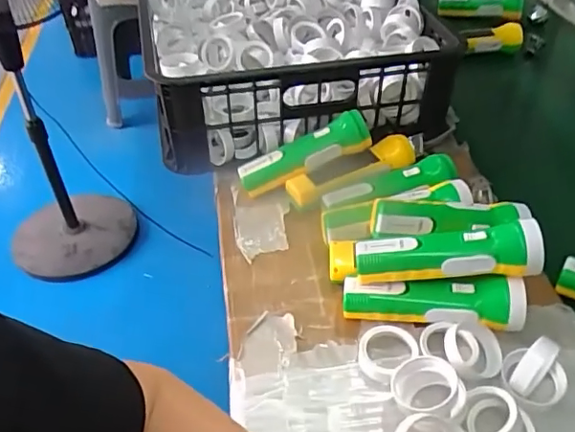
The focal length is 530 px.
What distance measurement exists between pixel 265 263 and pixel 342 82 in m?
0.244

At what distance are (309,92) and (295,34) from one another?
0.141 meters

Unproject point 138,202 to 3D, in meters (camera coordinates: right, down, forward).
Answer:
(-0.441, -0.038, 1.608)

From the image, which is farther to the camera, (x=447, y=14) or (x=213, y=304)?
(x=213, y=304)

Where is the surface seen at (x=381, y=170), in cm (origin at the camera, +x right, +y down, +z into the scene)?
(11.3, -5.4, 64.2)

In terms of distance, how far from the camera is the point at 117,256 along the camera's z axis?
1631mm

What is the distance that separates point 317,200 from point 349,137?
0.293 ft

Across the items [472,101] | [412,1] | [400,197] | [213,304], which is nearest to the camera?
[400,197]

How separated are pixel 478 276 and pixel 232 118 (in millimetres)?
349

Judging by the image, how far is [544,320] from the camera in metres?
0.512

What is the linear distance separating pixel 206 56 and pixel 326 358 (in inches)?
20.01

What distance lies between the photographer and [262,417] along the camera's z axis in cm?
43.9

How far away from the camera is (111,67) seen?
222.3 cm

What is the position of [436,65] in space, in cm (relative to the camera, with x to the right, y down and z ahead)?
(18.8, -18.8, 66.9)

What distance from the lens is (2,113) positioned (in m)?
2.367

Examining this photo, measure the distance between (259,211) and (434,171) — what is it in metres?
0.211

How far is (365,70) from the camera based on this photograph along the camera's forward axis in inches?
24.88

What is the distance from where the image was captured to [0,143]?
247.2cm

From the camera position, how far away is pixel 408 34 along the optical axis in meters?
0.737

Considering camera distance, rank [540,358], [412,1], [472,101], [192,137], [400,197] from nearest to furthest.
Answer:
1. [540,358]
2. [400,197]
3. [192,137]
4. [412,1]
5. [472,101]

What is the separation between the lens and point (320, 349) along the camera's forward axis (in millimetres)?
491

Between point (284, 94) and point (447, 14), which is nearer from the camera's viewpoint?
point (284, 94)

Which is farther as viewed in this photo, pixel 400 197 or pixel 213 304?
pixel 213 304
